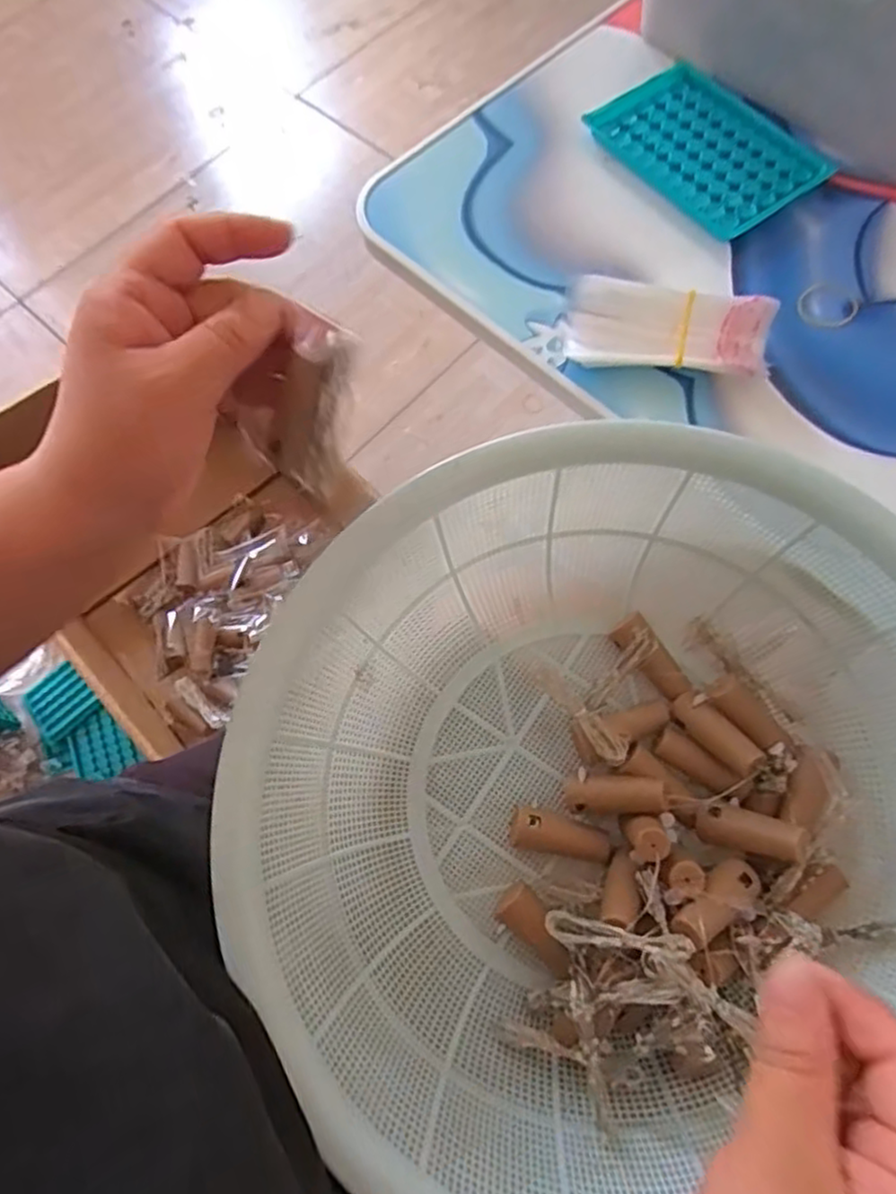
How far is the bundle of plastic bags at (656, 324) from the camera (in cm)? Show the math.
Opposite edges: (562, 317), (766, 342)
Physical size ≈ 10.9 cm
Size in pixels = √((766 − 562)² + (342 − 317)²) = 206 px
Focal length ≈ 700 px
Depth = focal length × physical size ÷ size in pixels = 700 × 10.9 ÷ 206 = 37.0 cm
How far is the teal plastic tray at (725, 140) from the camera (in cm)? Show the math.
Opposite edges: (582, 118), (837, 170)
Physical size ≈ 16.2 cm
Size in pixels = √((837 − 582)² + (170 − 118)²) = 260 px
Depth = focal length × physical size ÷ size in pixels = 700 × 16.2 ÷ 260 = 43.6 cm
